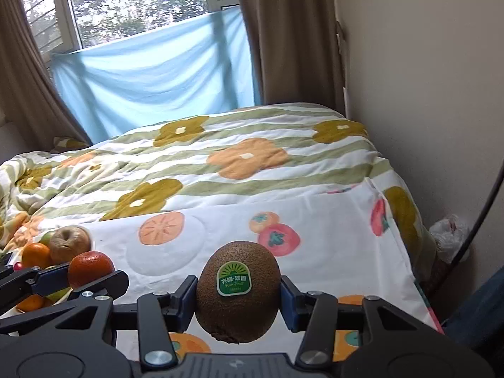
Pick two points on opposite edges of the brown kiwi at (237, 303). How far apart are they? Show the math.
Real size ≈ 5.2 cm
Edges: (236, 343), (240, 241)
Size in the image = √((240 − 236)² + (343 − 241)²) = 102 px
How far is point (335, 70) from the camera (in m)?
1.216
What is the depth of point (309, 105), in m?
1.268
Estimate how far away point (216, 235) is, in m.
0.397
